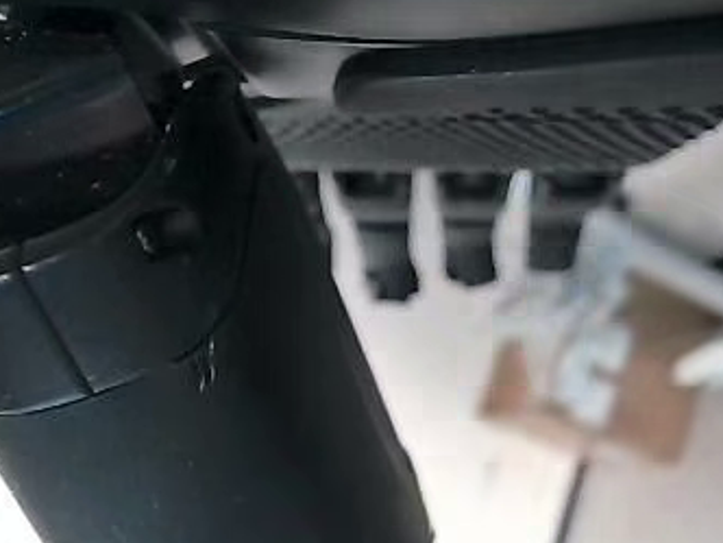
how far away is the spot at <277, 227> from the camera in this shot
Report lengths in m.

Depth: 0.069 m.

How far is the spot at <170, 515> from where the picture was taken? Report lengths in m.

Approximately 0.070 m.

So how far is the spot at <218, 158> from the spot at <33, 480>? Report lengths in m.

approx 0.039 m

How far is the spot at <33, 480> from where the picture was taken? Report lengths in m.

The spot at <33, 480> sits about 0.068 m away.

